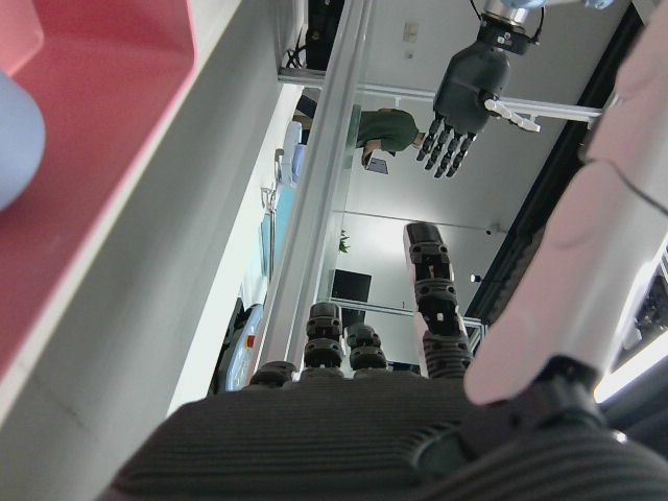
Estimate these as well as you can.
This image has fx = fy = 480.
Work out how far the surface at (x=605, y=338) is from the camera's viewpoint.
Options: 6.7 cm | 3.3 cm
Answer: 6.7 cm
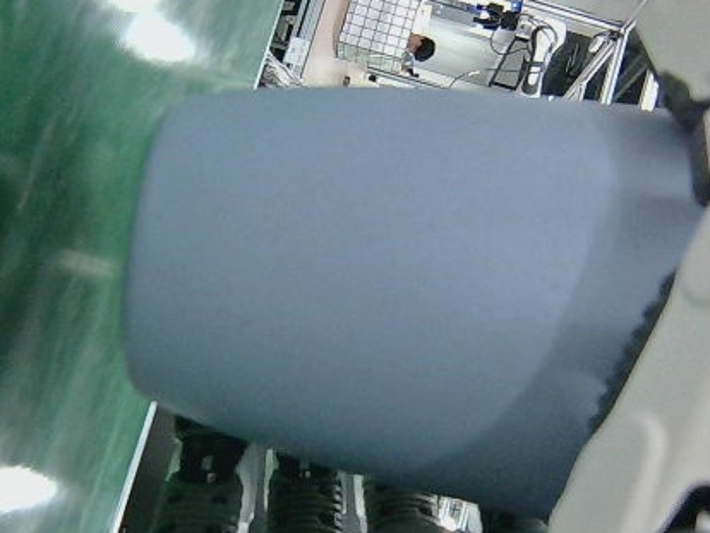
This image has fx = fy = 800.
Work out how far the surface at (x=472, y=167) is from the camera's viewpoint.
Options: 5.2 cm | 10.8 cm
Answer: 10.8 cm
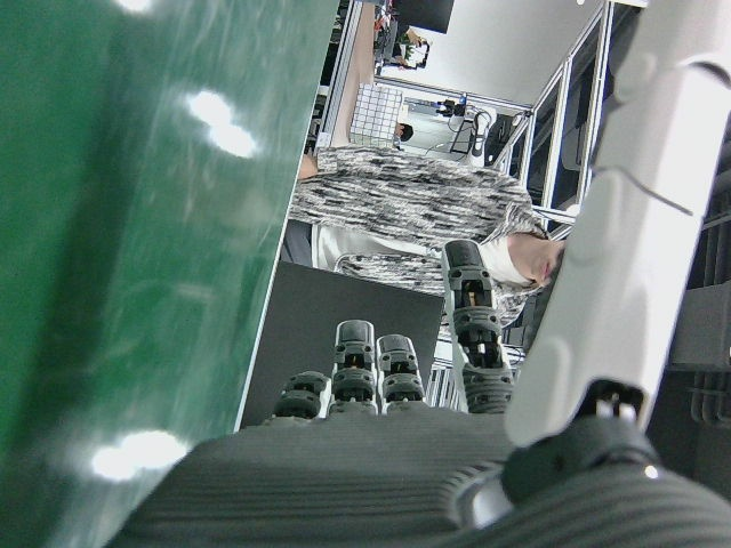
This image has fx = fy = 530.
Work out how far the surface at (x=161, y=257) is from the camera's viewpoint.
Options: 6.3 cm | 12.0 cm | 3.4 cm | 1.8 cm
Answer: 12.0 cm
